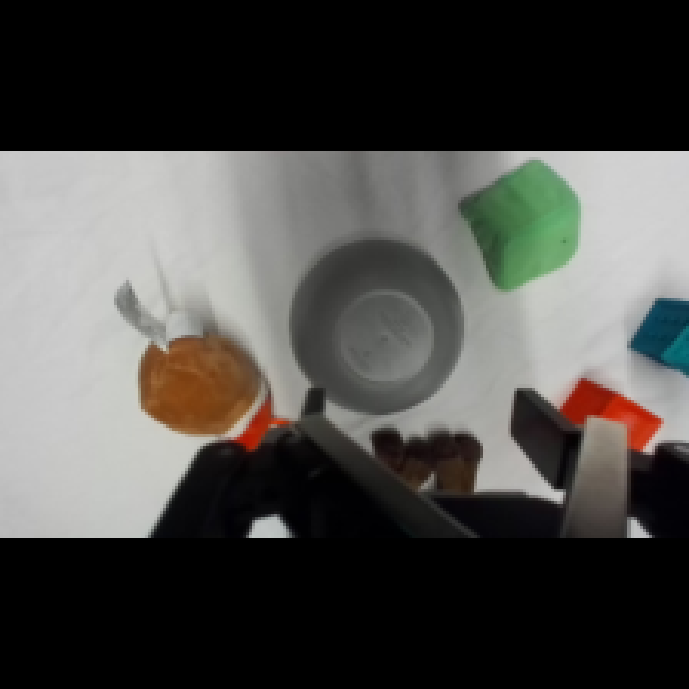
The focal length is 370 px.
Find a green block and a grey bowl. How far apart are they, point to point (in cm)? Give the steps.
Green block: pixel (527, 226), depth ≈ 33.0 cm
Grey bowl: pixel (376, 324), depth ≈ 31.8 cm
Gap in the image plane ≈ 16.1 cm
Depth gap = 33.0 − 31.8 = 1.2 cm
Distance = √(gap in the image plane² + depth gap²) = √(16.1² + 1.2²) = 16.1 cm
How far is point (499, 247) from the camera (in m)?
0.340
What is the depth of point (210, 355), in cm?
31.5
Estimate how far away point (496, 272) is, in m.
0.360
